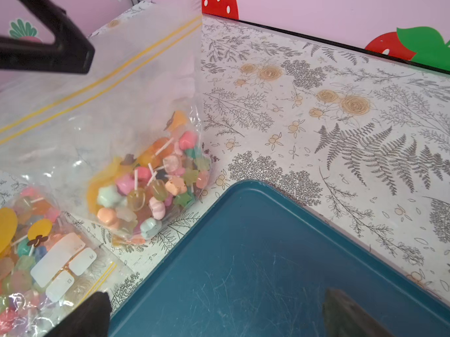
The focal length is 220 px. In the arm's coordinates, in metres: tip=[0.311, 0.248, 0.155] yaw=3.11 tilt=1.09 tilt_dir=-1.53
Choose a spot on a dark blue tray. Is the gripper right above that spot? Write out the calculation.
Dark blue tray: pixel (222, 317)
Where the gripper would land: (234, 329)
Offset right in the picture ≈ -0.010 m
Offset up in the picture ≈ 0.009 m
Picture right, in the arm's axes = (cos(yaw), sin(yaw)) = (cos(3.11), sin(3.11)) = (-1.000, 0.032)
Picture up, in the arm's axes = (-sin(yaw), cos(yaw)) = (-0.032, -1.000)
Move = offset right * picture right + offset up * picture up = -0.010 * (-1.000, 0.032) + 0.009 * (-0.032, -1.000) = (0.010, -0.009) m
New position = tip + move = (0.311, 0.248) + (0.010, -0.009) = (0.321, 0.239) m
Distance to move = sqrt(0.010^2 + (-0.009)^2) = 0.013 m
Lined up (within 0.02 m)? 0.013 < 0.02, so yes
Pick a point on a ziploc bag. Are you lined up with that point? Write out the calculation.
Ziploc bag: pixel (27, 266)
Where the gripper would land: (234, 329)
Offset right in the picture ≈ -0.235 m
Offset up in the picture ≈ 0.055 m
Picture right, in the arm's axes = (cos(yaw), sin(yaw)) = (cos(3.11), sin(3.11)) = (-1.000, 0.032)
Picture up, in the arm's axes = (-sin(yaw), cos(yaw)) = (-0.032, -1.000)
Move = offset right * picture right + offset up * picture up = -0.235 * (-1.000, 0.032) + 0.055 * (-0.032, -1.000) = (0.233, -0.063) m
New position = tip + move = (0.311, 0.248) + (0.233, -0.063) = (0.544, 0.185) m
Distance to move = sqrt(0.233^2 + (-0.063)^2) = 0.241 m
Lined up (within 0.02 m)? 0.241 >= 0.02, so no
